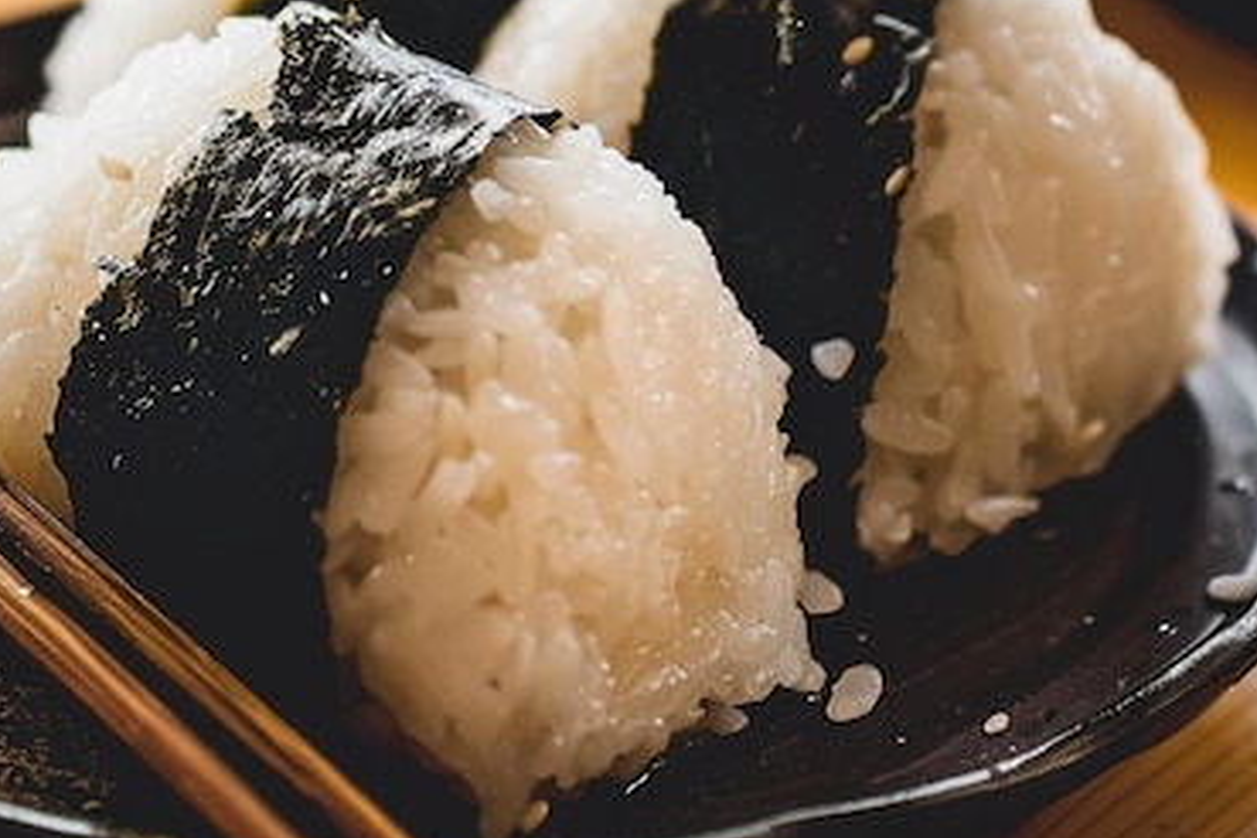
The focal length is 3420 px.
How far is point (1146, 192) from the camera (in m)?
0.403
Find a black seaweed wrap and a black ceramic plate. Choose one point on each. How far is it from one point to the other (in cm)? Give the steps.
Black seaweed wrap: pixel (264, 335), depth: about 34.5 cm
Black ceramic plate: pixel (744, 798), depth: about 34.3 cm
Gap across the image: about 6.7 cm
Depth gap = 34.5 - 34.3 = 0.2 cm
Straight-line distance = sqrt(gap across the image^2 + depth gap^2) = sqrt(6.7^2 + 0.2^2) = 6.7 cm
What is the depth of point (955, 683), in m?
0.363
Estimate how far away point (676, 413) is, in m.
0.349
